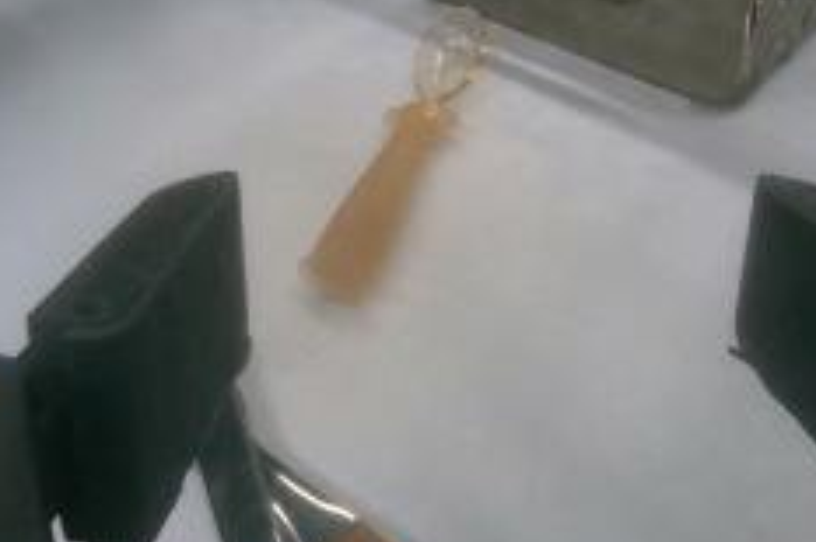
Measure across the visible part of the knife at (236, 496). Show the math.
Real span ≈ 1.3 cm
Edges: (212, 504), (266, 487)
Span in the image = sqrt((266 - 212)^2 + (504 - 487)^2) = 57 px
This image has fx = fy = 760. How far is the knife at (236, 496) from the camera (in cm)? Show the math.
Depth = focal length * real span / span in the image = 760 * 1.3 / 57 = 17.3 cm
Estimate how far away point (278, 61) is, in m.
0.323
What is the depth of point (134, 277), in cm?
7.3
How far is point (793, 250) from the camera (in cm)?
8.8
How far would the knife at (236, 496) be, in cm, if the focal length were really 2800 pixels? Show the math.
Depth = focal length * real span / span in the image = 2800 * 1.3 / 57 = 63.9 cm
